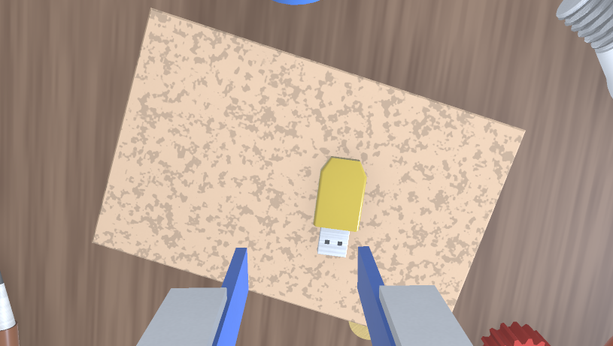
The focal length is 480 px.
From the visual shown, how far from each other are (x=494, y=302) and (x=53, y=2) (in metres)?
0.282

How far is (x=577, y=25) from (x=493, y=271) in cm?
13.1

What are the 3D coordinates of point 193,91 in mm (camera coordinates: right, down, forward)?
(-46, -33, 194)

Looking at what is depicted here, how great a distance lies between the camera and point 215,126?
197 millimetres

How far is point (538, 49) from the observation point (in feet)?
0.798

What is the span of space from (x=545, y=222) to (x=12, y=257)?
0.292m

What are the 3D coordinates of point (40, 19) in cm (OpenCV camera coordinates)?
(-13.5, -7.8, 24.3)

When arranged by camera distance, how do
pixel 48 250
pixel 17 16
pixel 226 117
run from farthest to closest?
pixel 48 250 > pixel 17 16 > pixel 226 117

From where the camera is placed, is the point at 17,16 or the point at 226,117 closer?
the point at 226,117

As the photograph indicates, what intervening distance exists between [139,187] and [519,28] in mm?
198

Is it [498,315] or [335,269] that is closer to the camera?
[335,269]

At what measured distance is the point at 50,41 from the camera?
9.63 inches

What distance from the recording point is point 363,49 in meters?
0.244

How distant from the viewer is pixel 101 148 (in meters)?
0.254

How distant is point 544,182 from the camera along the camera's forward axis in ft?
0.836

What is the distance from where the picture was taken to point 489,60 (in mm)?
244

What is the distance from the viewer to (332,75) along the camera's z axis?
19.3cm

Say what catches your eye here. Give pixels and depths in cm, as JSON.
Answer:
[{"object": "plug", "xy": [338, 203], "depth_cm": 19.3}, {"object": "box", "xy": [262, 155], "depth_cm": 19.8}]
